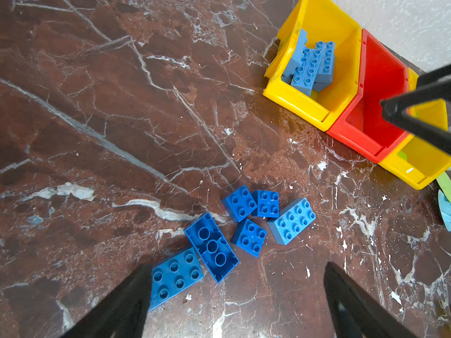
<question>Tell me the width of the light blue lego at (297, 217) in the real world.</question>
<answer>About 35 mm</answer>
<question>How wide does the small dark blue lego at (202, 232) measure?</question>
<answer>About 32 mm</answer>
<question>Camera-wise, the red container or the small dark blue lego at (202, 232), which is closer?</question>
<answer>The small dark blue lego</answer>
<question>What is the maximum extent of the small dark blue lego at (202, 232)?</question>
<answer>About 64 mm</answer>
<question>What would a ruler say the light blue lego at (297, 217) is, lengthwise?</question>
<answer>About 67 mm</answer>
